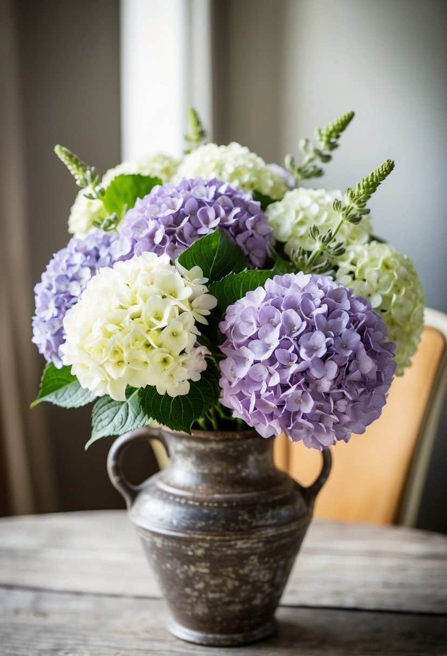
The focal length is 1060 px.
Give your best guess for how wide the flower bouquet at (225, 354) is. 0.327 m
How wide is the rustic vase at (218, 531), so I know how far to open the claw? 0.205 m
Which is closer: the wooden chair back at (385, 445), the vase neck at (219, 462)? the vase neck
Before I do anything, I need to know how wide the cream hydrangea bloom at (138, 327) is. 0.129 m
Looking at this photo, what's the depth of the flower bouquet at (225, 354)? 0.895 m
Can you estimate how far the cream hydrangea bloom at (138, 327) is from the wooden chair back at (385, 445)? 0.726 m
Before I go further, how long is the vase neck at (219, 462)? 0.100 m
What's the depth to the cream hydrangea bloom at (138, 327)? 0.843 m
